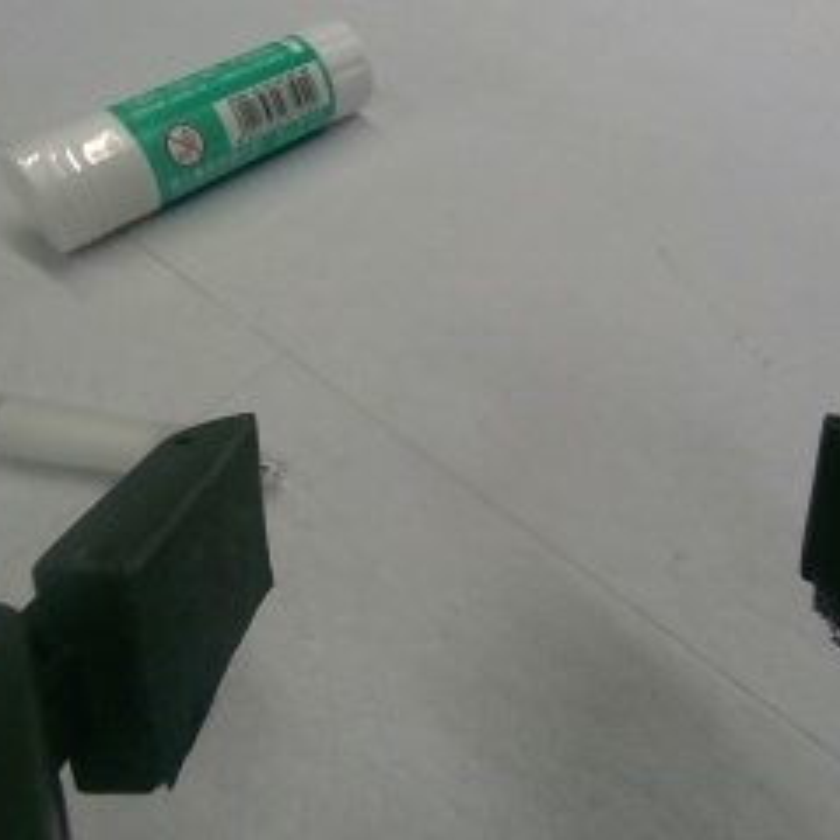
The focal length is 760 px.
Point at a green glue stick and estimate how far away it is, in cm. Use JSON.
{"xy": [96, 173], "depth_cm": 17.3}
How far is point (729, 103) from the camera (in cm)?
23.9
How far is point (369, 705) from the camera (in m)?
0.124
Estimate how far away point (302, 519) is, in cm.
14.4
